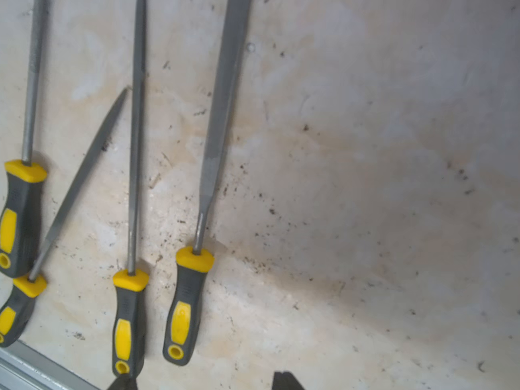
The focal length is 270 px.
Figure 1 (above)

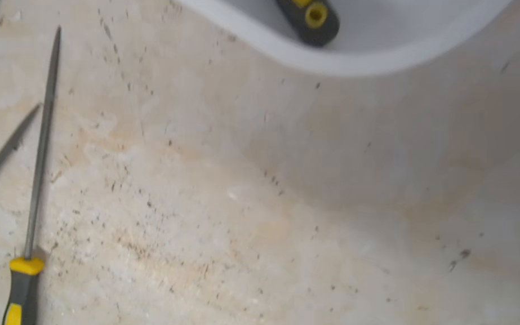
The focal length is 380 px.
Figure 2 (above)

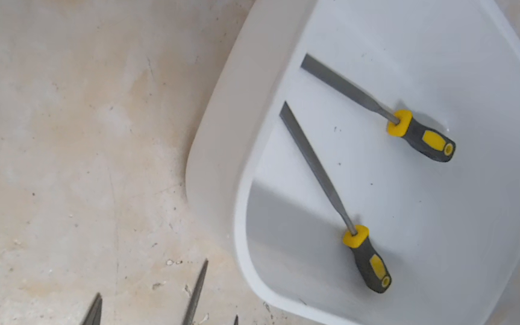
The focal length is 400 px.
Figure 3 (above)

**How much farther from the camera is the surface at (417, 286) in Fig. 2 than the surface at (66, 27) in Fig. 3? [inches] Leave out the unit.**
1.4

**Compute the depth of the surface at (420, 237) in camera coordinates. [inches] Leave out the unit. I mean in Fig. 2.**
7.5

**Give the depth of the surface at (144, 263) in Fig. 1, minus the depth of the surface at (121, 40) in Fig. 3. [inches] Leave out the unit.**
-2.0

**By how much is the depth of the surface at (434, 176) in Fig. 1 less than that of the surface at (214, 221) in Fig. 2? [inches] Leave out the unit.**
3.3

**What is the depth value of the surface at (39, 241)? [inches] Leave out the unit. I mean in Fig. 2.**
7.5

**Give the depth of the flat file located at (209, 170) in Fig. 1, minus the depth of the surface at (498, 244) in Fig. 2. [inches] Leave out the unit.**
-3.3

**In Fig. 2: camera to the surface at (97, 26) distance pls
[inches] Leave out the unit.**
6.9

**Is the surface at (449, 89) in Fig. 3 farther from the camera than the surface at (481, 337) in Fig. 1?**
yes

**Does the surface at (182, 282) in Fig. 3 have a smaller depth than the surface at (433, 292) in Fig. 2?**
no

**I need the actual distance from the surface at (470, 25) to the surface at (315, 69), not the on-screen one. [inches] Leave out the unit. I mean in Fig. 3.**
2.9

